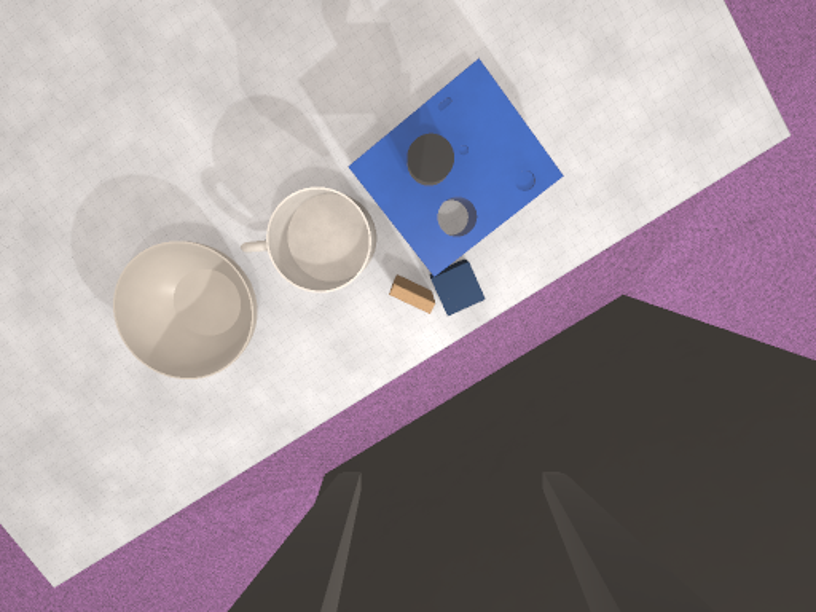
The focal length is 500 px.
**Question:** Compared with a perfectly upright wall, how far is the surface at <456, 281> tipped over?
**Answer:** Roughly 90°.

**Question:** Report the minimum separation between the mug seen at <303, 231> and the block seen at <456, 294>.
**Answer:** Roughly 2.5 inches.

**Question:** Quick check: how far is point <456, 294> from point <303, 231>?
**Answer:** Roughly 7.0 inches.

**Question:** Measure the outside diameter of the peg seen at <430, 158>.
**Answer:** Roughly 1.6 inches.

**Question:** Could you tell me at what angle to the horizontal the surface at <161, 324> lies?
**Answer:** Roughly 48°.

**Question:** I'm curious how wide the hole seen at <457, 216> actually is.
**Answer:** Roughly 1.5 inches.

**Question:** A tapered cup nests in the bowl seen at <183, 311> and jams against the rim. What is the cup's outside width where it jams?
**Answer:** Roughly 5.4 inches.

